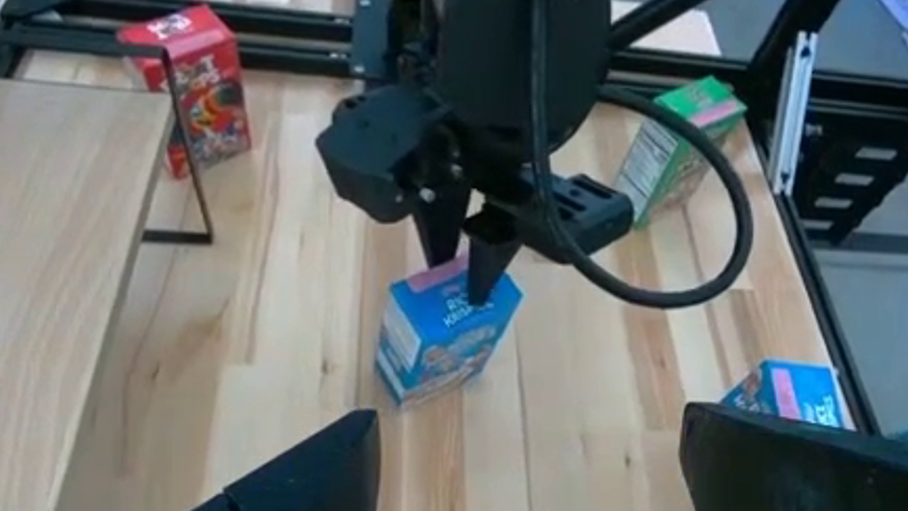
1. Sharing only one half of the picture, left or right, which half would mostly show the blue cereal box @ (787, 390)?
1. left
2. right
2.
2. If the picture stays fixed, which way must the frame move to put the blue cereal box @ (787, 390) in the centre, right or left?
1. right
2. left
1.
